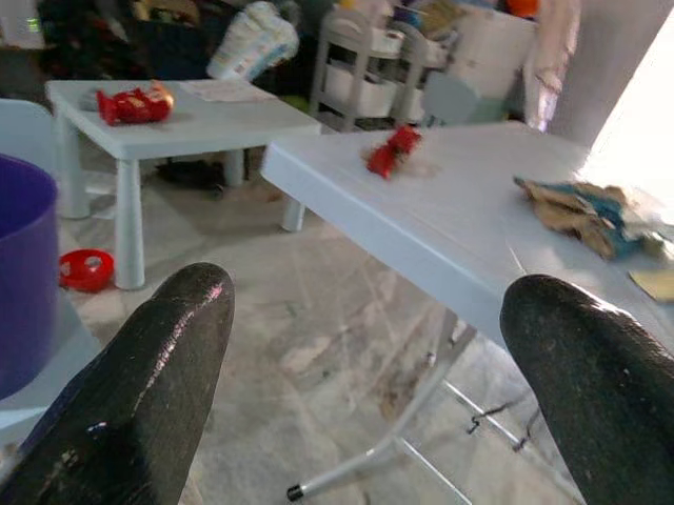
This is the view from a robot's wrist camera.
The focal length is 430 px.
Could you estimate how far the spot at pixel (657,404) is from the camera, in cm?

6.1 centimetres

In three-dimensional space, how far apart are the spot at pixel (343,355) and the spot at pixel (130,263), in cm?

64.9 centimetres

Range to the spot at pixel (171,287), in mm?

84 millimetres

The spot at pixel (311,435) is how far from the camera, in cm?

98.8 centimetres

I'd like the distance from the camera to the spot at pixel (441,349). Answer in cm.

92.0 centimetres

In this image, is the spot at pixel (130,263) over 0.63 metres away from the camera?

Yes

